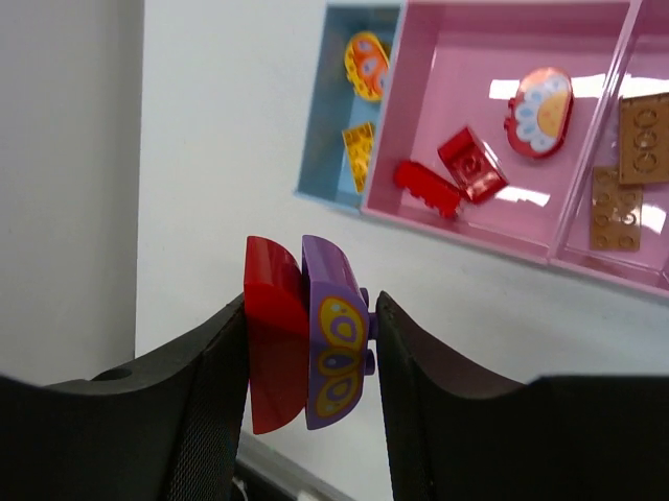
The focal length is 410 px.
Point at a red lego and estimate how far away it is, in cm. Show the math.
Position in the image: (470, 164)
Edges: (451, 139), (492, 195)
Apparent size = sqrt((492 - 451)^2 + (195 - 139)^2) = 69 px
True size: about 6.0 cm
Distance from the camera = focal length * true size / apparent size = 410 * 6.0 / 69 = 35.7 cm
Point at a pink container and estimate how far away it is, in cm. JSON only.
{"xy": [463, 52], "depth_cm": 35.5}
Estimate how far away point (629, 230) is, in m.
0.298
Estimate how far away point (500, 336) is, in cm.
37.1
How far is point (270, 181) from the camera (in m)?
0.498
